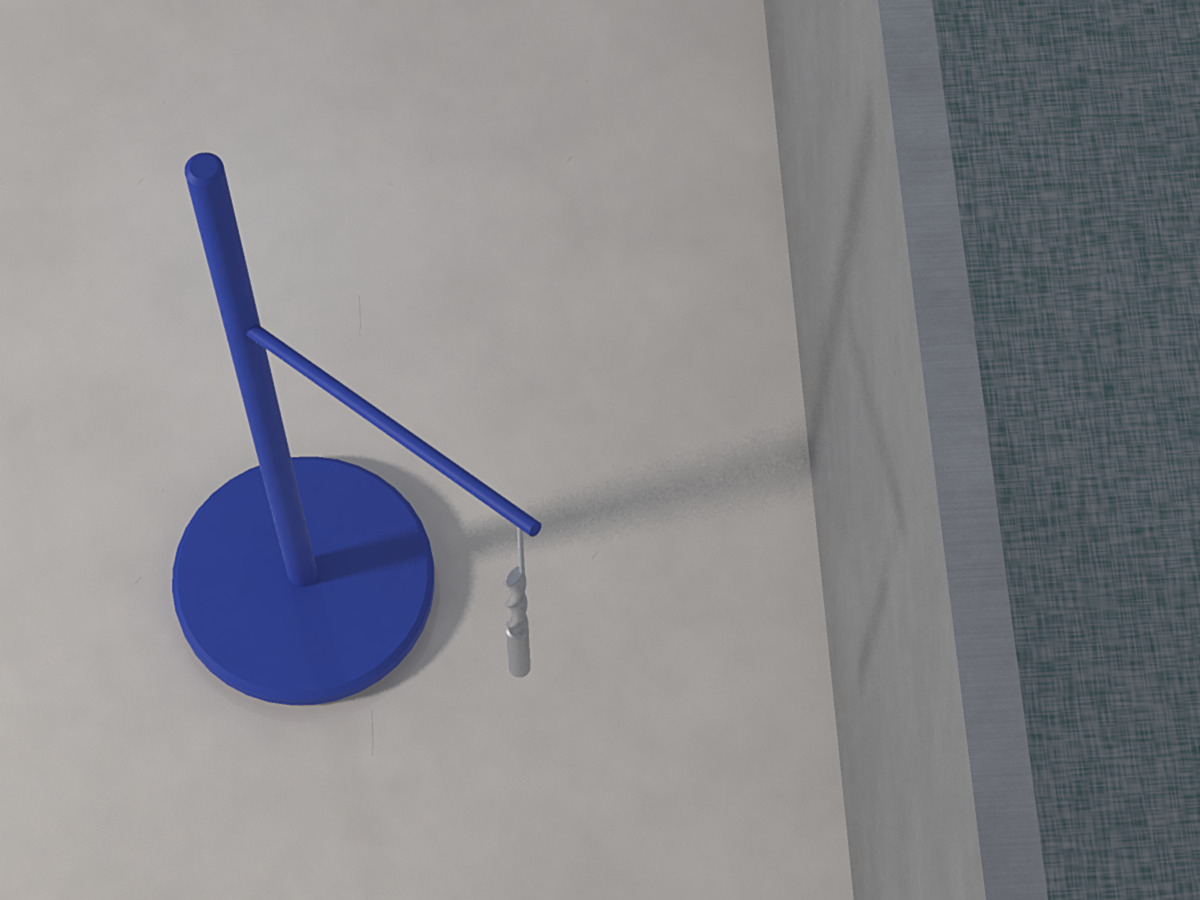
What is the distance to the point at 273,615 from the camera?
1332 mm

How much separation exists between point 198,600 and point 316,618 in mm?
57

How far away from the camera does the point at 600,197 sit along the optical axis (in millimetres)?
1441

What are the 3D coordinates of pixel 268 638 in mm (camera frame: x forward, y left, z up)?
(1327, 156, -89)

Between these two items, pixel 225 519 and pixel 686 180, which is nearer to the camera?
pixel 225 519

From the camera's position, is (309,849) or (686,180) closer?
(309,849)

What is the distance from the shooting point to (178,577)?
1.339 meters

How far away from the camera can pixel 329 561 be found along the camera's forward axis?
52.88 inches

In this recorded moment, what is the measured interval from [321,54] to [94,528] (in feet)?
0.938

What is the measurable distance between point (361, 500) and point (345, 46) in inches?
10.45

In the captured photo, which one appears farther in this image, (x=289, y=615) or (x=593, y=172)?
(x=593, y=172)

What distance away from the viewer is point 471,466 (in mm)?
1379

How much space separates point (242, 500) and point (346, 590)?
69 mm

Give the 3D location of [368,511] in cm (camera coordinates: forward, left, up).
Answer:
(135.4, 11.1, -3.0)

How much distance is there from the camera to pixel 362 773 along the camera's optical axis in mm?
1315

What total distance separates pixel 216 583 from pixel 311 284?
172 mm

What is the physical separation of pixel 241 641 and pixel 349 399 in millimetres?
298

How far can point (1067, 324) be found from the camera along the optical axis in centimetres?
215.8

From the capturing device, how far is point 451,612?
1.348m

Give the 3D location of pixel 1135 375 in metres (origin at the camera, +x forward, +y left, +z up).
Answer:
(2.141, -0.406, 0.057)

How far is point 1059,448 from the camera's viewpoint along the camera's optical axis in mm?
2116
